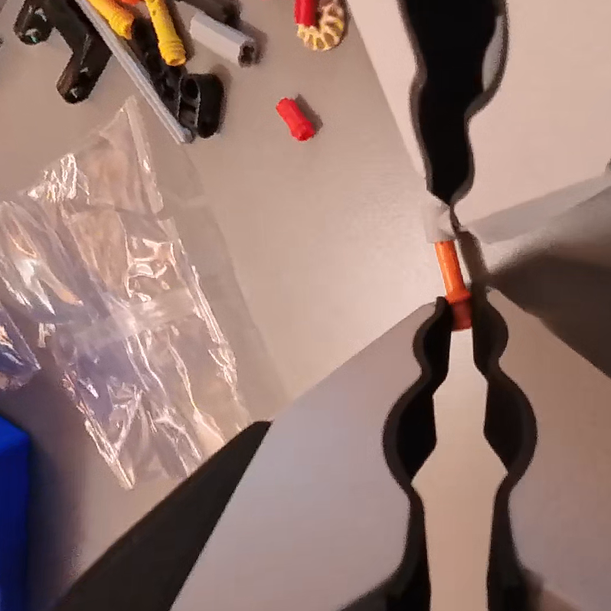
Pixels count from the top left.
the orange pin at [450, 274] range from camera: 5.5 inches
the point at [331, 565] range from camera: 2.8 inches
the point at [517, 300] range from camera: 5.6 inches
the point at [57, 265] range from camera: 9.4 inches
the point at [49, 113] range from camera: 8.8 inches
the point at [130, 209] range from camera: 8.2 inches
